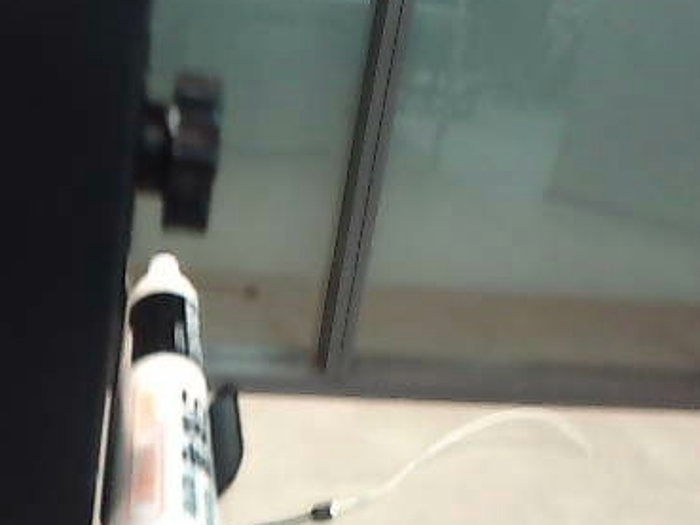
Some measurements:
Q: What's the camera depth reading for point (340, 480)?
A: 158 cm
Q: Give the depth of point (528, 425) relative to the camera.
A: 188 cm
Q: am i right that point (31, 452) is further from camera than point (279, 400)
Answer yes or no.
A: no
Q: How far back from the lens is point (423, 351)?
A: 188 cm
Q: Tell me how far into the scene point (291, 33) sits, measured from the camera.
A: 157 cm
